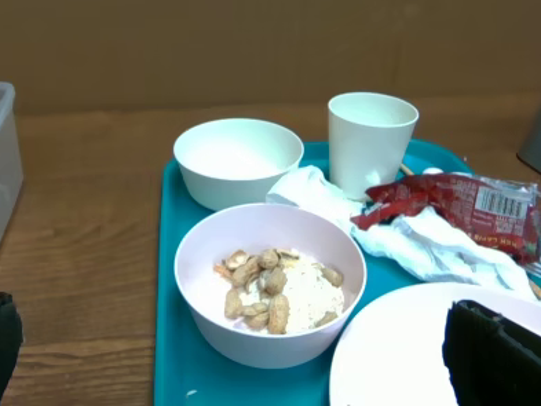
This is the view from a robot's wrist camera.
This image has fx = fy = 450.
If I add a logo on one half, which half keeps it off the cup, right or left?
Left
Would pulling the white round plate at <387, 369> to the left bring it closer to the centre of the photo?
Yes
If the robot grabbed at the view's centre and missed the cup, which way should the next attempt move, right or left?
Right
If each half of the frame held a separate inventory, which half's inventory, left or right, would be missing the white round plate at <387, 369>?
Left
